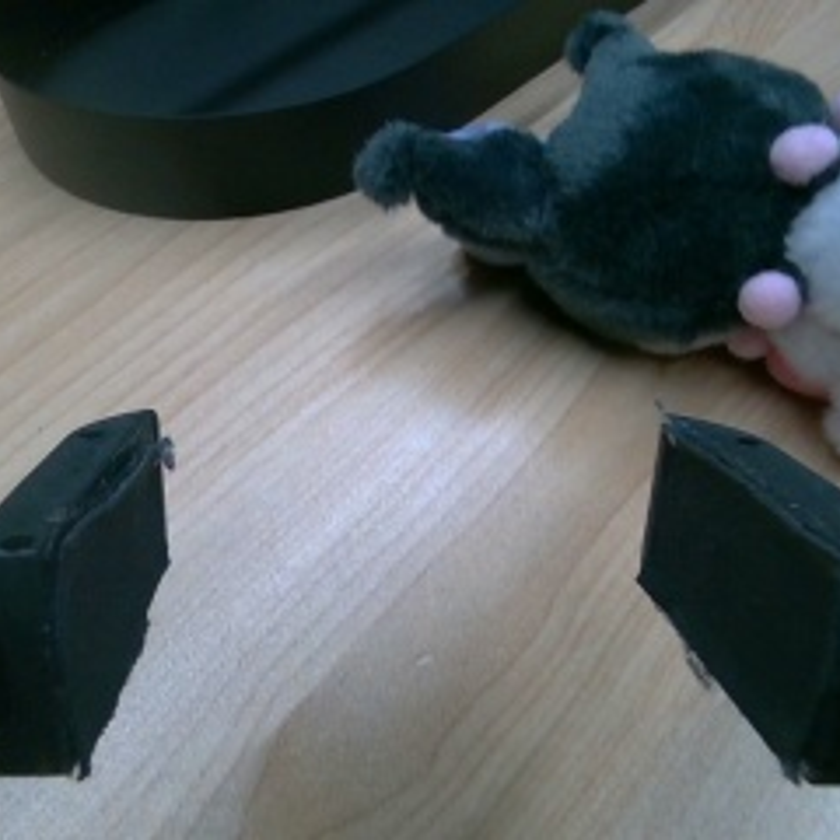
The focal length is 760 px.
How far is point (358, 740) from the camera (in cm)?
12.6
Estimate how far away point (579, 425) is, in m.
0.161
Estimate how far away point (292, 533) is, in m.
0.150
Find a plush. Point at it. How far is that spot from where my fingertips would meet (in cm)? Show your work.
Where the fingertips would meet: at (397, 471), depth ≈ 11.4 cm
Plush: at (722, 215), depth ≈ 13.8 cm
Ahead = object depth - fingertip depth = 13.8 - 11.4 = 2.4 cm
Right of the fingertips ≈ 6.2 cm
Down from the fingertips ≈ -4.5 cm
Total distance = sqrt(ahead^2 + right^2 + down^2) = sqrt(2.4^2 + 6.2^2 + (-4.5)^2) = 8.0 cm
